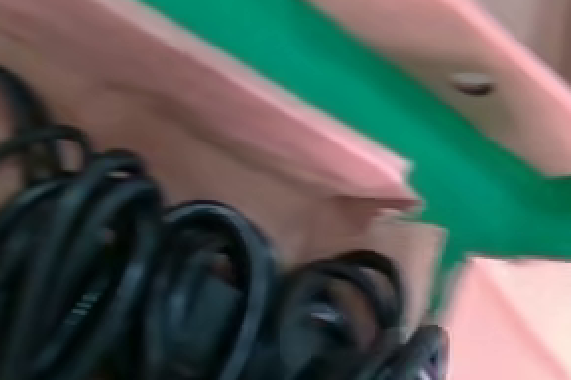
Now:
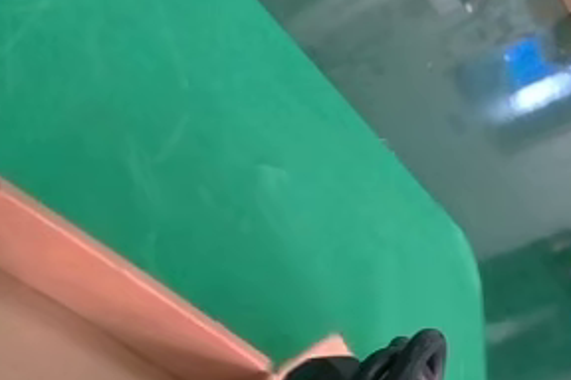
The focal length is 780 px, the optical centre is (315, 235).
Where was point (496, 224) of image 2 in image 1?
out of view
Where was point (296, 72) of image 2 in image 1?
out of view
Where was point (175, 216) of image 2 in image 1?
out of view
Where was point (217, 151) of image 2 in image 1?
out of view
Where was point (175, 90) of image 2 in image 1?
out of view
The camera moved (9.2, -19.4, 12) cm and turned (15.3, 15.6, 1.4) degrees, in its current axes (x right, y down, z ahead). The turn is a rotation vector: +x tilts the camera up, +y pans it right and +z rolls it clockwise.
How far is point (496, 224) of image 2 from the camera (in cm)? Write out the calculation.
Same point in image 1: out of view, so can't triangulate
Estimated depth: about 323.0 cm
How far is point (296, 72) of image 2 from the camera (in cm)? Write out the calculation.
Same point in image 1: out of view, so can't triangulate
Estimated depth: about 65.6 cm
